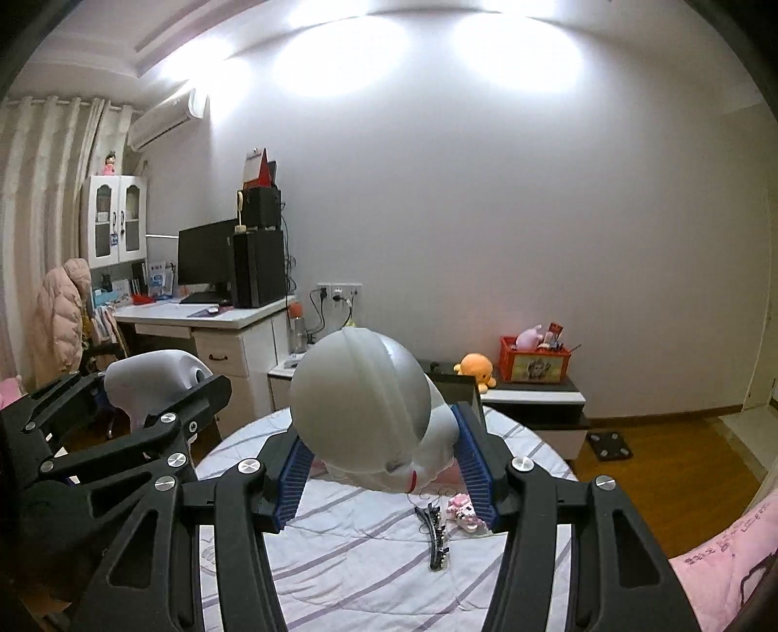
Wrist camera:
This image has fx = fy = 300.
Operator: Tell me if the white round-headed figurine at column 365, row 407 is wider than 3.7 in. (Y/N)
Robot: N
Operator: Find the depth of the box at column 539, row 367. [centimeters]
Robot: 125
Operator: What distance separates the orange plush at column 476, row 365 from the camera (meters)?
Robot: 1.23
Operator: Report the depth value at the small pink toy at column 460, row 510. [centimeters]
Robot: 29
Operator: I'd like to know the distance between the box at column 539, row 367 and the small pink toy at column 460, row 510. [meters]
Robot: 1.15
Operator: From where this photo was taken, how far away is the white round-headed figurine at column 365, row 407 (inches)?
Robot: 3
